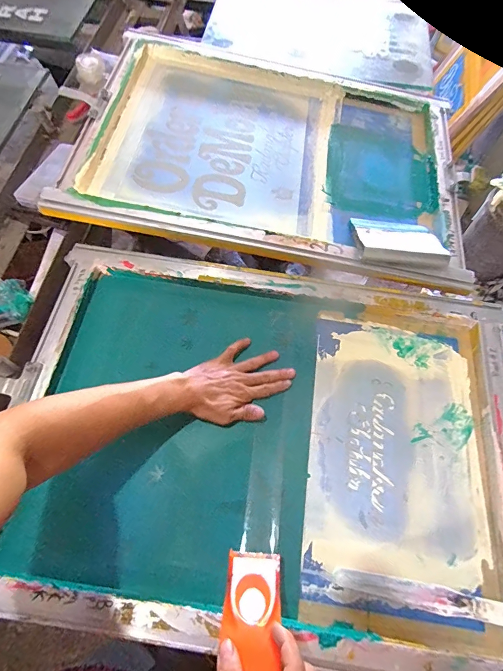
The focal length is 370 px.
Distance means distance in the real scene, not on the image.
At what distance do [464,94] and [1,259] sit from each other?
223.0cm

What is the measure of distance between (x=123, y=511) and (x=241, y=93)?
88.7 cm

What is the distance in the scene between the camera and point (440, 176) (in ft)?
2.551

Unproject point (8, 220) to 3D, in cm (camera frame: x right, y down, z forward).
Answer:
(-47.2, -22.4, 71.9)

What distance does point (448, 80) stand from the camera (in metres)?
2.064

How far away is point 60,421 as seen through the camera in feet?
1.216

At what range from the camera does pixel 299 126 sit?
83.3 cm

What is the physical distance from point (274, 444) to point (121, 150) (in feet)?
2.069

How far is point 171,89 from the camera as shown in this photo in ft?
2.737

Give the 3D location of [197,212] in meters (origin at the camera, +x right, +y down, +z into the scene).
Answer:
(-0.099, -0.225, 0.677)

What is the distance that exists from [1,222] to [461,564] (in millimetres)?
952

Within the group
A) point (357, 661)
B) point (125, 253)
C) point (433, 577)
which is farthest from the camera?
point (125, 253)

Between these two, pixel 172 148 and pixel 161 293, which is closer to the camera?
pixel 161 293

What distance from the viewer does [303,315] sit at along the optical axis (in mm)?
643

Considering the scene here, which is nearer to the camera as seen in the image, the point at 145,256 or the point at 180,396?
the point at 180,396

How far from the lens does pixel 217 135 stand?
2.528 feet

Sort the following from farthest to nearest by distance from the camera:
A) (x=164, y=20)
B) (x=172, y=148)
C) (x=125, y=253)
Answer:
(x=164, y=20)
(x=172, y=148)
(x=125, y=253)

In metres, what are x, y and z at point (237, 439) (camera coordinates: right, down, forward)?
(-0.021, 0.153, 0.547)

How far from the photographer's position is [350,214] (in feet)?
2.394

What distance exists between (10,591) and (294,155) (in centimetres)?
86.1

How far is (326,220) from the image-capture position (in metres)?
0.716

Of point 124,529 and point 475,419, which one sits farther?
point 475,419

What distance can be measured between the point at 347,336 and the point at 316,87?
2.112ft
